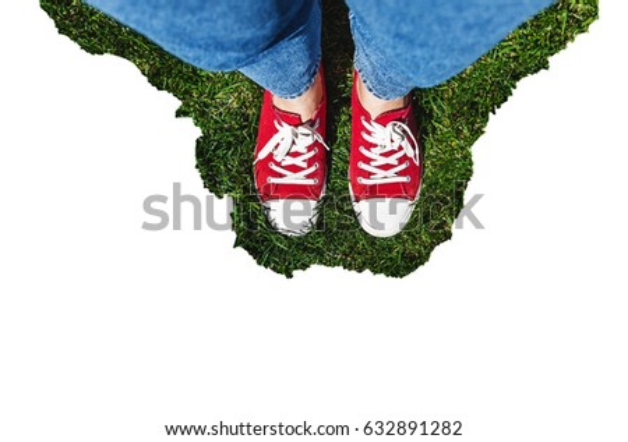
| the point at <387, 188> range from camera (m) | 1.4 |
| farther from viewpoint the white rubber toe cap @ <384, 215> vs the point at <159, 16> | white rubber toe cap @ <384, 215> |
| the red sneaker @ <290, 166> distance from lens (m) | 1.4 |
| measured depth of the red canvas shoe @ <384, 168> (m) | 1.3 |
| the point at <275, 230> depth (m) | 1.4 |
| the point at <468, 120> z-depth (m) | 1.4 |
